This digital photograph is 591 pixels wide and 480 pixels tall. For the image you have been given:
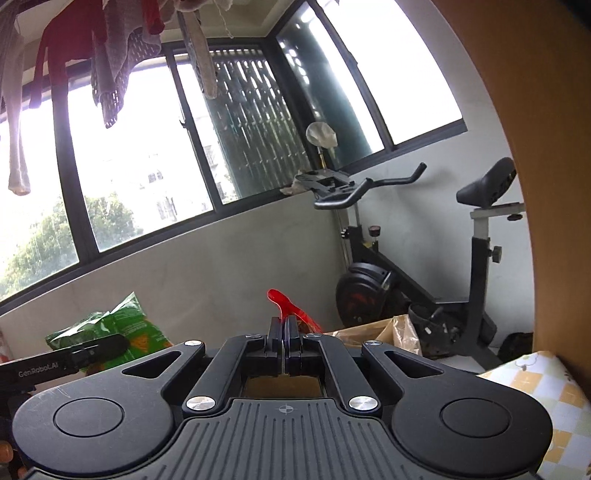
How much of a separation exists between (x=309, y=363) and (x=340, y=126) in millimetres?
1769

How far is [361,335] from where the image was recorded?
33.0 centimetres

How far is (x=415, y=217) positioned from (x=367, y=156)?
509 millimetres

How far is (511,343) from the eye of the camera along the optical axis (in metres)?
0.84

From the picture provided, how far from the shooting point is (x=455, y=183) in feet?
3.10

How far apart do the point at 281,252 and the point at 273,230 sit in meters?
0.12

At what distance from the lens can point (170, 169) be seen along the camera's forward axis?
1364mm

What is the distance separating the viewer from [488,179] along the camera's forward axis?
56.4cm

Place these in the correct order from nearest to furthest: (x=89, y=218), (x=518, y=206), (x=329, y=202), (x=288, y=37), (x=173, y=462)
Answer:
(x=173, y=462), (x=518, y=206), (x=329, y=202), (x=89, y=218), (x=288, y=37)

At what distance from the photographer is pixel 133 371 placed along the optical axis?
0.07 metres

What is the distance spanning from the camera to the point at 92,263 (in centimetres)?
109.3

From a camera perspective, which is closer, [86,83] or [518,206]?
[518,206]

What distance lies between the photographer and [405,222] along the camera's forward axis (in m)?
1.25

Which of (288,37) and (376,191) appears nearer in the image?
(376,191)

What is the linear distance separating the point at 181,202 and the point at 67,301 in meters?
0.78

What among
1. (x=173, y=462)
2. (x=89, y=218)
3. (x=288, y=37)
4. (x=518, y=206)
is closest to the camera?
(x=173, y=462)

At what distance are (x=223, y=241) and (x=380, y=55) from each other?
127.1cm

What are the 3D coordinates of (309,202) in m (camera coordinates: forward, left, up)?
(1.470, -0.135, 0.300)

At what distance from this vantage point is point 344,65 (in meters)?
1.33

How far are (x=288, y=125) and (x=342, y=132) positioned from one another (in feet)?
1.28

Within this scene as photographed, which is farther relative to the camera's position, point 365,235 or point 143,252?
point 365,235

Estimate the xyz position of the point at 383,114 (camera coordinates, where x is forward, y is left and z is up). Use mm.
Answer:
(1282, -539, 779)

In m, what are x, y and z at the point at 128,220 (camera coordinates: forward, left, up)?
(1.248, 0.795, 0.196)
